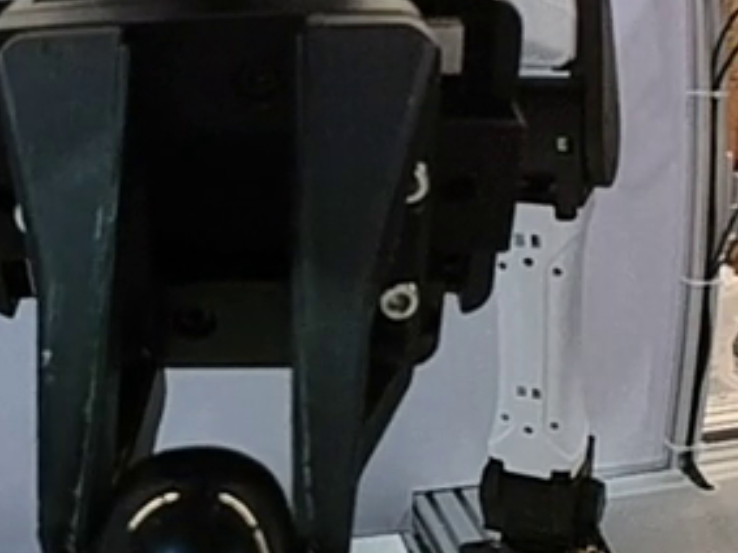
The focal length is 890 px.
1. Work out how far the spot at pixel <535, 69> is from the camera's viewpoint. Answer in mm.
The depth is 468 millimetres.
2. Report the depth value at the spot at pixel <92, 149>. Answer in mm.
110 millimetres from the camera.
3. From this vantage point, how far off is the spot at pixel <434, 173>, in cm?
Maybe 15.5 centimetres.
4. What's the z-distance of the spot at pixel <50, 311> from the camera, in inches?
That's 3.8 inches.
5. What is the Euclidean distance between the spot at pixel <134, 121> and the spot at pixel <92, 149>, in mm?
~21 millimetres
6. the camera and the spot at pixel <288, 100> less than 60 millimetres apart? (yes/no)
no
